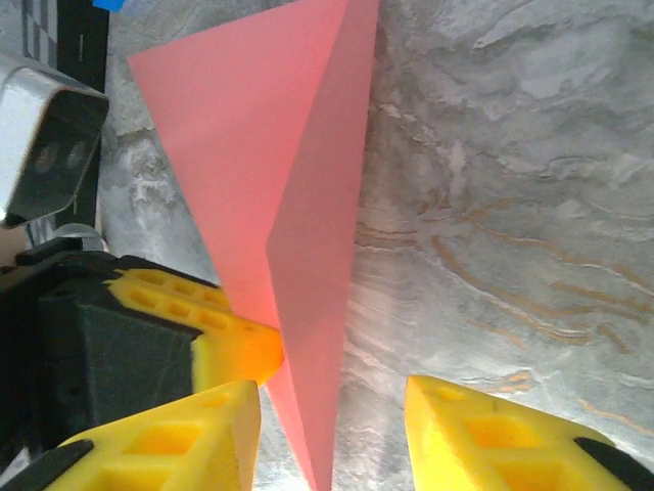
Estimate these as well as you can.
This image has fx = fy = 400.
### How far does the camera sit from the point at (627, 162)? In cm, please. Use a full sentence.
The point at (627, 162) has a depth from the camera of 9.5 cm.

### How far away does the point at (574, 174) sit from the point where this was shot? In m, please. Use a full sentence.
The camera sees the point at (574, 174) at a depth of 0.103 m.

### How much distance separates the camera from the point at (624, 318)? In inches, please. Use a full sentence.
From the viewpoint of this photo, the point at (624, 318) is 3.8 in away.

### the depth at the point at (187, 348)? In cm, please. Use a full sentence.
From the lens, the point at (187, 348) is about 12.1 cm away.

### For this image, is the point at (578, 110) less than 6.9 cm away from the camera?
no

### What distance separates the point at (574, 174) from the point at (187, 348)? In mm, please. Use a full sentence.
The distance separating the point at (574, 174) and the point at (187, 348) is roughly 119 mm.

